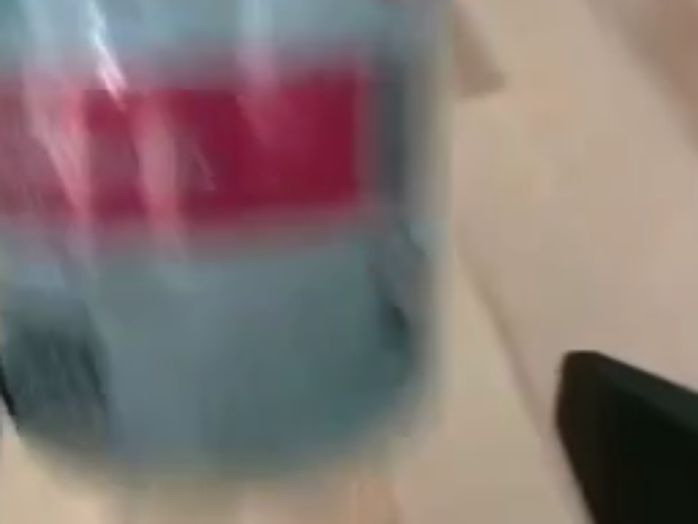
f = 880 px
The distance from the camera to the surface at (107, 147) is 3.1 in.
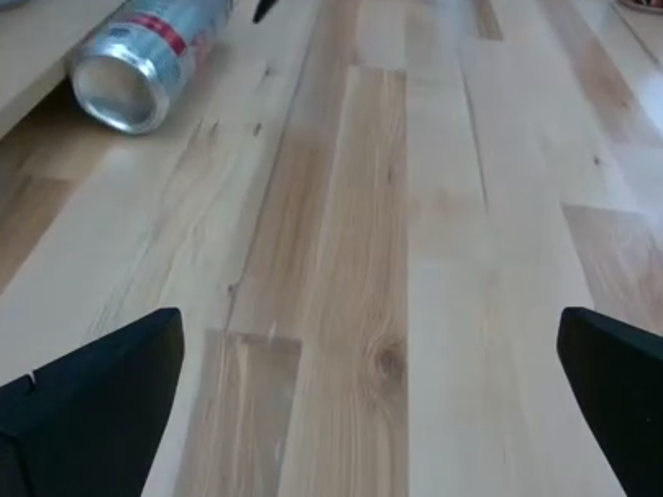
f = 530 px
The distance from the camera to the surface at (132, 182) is 11.1 in.
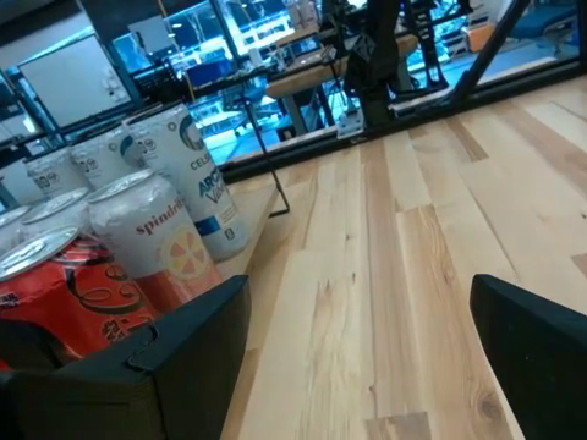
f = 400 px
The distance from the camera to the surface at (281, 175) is 28.1 in.
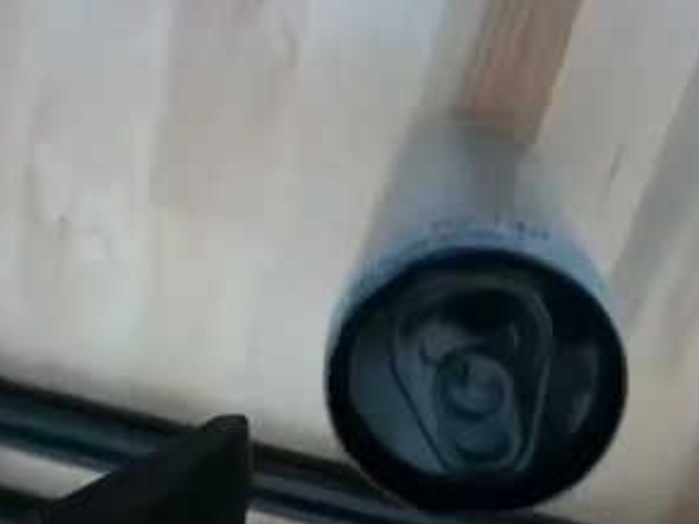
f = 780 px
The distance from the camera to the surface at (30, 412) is 11.1 in.
